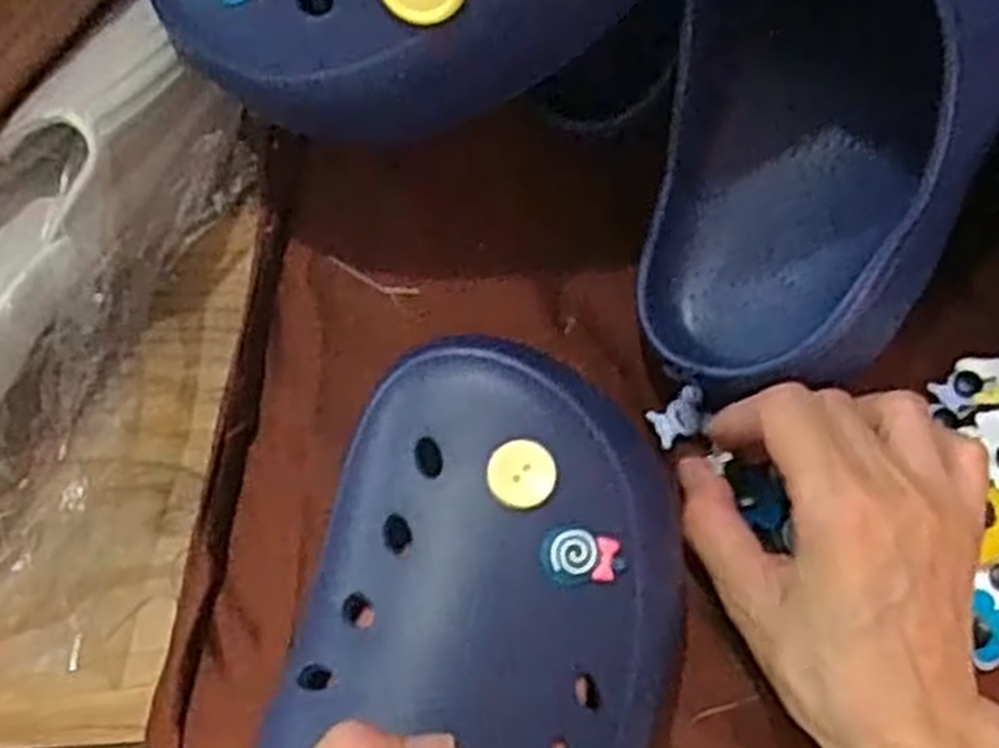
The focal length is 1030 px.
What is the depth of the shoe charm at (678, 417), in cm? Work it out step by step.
Edge pixels: (648, 422), (702, 393)
True span ≈ 2.4 cm
Span in the image = √((702 - 648)² + (422 - 393)²) = 61 px
Distance = focal length · true span / span in the image = 1030 · 2.4 / 61 = 40.5 cm
